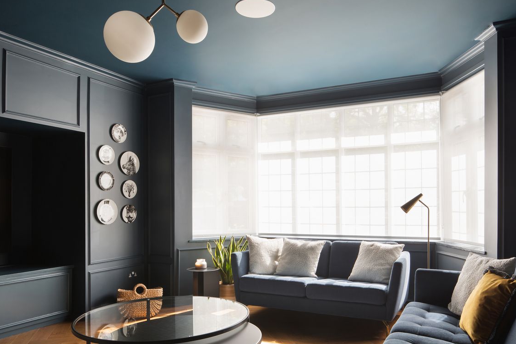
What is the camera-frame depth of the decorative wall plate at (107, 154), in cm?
433.0
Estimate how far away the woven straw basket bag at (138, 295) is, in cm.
261.1
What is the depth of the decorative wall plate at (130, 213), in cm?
462.1
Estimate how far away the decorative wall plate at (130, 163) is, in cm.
460.9
